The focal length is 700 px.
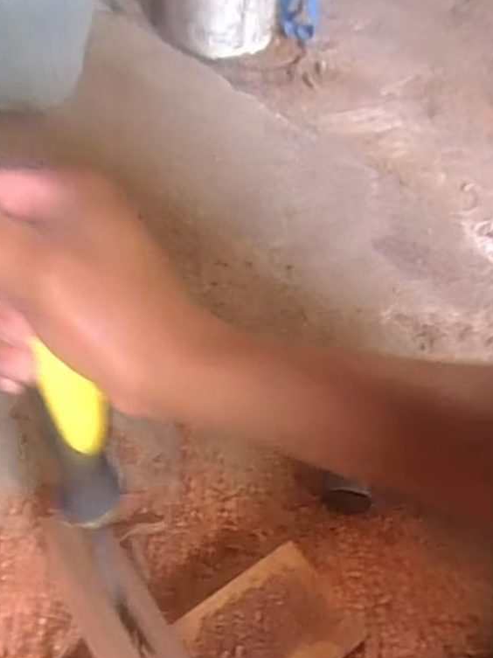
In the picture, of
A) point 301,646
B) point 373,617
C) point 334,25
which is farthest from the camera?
point 334,25

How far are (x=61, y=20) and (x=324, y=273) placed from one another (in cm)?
40.9

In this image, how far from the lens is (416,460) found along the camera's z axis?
0.28 meters

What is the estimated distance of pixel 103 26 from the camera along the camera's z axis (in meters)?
1.02

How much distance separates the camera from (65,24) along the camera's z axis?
31.73 inches

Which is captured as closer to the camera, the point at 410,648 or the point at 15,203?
the point at 15,203

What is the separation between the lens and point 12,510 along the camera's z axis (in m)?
0.51

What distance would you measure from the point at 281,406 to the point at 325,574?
283 mm

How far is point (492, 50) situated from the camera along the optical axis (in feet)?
3.98

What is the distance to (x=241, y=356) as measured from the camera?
10.47 inches

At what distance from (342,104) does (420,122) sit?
111mm

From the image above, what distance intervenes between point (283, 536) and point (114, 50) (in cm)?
73.4

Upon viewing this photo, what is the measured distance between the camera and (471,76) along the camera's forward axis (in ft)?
3.75

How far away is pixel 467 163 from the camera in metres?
0.98

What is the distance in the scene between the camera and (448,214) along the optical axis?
866 millimetres

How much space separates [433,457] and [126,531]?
295 mm

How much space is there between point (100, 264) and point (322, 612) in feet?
1.06

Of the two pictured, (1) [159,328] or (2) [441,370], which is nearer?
(1) [159,328]

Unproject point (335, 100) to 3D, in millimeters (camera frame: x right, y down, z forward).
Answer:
(124, -323, 1039)

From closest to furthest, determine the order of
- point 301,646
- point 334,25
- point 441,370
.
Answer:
1. point 441,370
2. point 301,646
3. point 334,25

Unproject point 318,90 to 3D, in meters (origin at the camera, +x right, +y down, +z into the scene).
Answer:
(0.102, -0.343, 1.057)

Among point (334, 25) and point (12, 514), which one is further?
point (334, 25)

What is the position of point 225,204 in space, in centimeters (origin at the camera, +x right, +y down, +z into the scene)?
(-2.4, -13.6, 78.2)
